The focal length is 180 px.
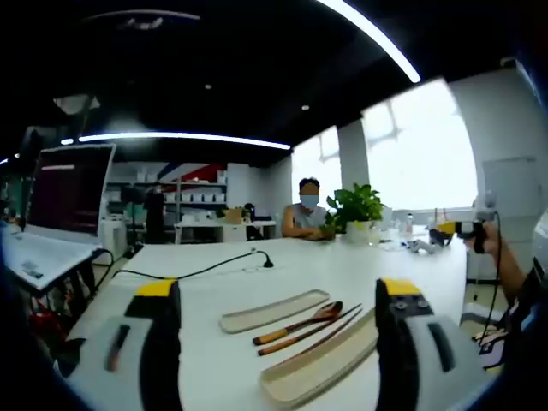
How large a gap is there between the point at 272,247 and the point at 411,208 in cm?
215.4

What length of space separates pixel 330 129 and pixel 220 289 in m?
3.72

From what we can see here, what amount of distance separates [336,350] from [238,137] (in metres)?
4.16

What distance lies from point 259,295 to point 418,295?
0.38 meters

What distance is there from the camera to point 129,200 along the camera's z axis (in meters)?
2.68

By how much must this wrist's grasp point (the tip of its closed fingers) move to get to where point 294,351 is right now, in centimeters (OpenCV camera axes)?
(2.4, 15.6, 6.0)

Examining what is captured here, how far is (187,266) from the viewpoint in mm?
560

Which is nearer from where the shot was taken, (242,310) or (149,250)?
(242,310)

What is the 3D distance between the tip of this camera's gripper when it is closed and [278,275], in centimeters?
44.2

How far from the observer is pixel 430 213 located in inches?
68.12

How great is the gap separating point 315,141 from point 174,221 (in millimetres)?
4155

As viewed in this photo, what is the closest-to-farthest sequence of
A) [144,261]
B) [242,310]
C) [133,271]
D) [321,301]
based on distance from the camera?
[242,310] < [321,301] < [133,271] < [144,261]

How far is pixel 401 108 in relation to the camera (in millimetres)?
2012

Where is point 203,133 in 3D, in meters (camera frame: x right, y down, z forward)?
(-1.664, -1.535, 3.473)

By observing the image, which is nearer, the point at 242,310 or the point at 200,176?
the point at 242,310

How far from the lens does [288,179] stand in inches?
188.14

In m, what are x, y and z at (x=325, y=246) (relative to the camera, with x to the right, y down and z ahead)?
(0.266, 0.246, 0.974)

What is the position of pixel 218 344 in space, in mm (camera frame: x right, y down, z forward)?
(-89, 208, 190)

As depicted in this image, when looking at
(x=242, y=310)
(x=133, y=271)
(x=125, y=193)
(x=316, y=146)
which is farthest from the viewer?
(x=316, y=146)

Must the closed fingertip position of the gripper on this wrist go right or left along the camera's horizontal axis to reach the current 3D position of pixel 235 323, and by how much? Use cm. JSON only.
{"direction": "left", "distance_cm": 7.5}

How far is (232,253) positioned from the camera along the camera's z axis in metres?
0.82

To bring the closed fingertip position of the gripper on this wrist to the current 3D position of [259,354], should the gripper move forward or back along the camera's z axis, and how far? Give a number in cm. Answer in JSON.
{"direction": "forward", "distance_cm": 5.2}

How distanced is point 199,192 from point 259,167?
6.823 feet

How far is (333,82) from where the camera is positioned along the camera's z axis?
2.21 meters

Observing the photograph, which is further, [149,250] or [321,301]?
[149,250]

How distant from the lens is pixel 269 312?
0.998 feet

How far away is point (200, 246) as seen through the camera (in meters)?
0.97
